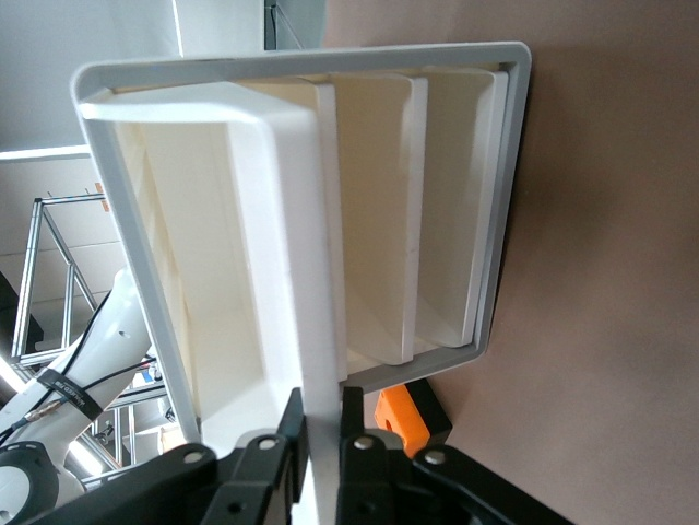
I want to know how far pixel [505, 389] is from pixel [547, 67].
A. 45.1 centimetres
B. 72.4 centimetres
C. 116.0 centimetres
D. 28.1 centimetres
D
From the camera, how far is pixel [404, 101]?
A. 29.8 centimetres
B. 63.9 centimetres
A
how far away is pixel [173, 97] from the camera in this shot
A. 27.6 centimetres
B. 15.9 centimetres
B
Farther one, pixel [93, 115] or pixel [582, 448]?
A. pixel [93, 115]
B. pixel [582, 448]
B
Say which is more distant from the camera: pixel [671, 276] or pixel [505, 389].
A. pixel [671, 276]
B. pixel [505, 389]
B
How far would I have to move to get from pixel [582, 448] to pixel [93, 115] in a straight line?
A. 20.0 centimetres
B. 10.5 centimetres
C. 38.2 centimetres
C
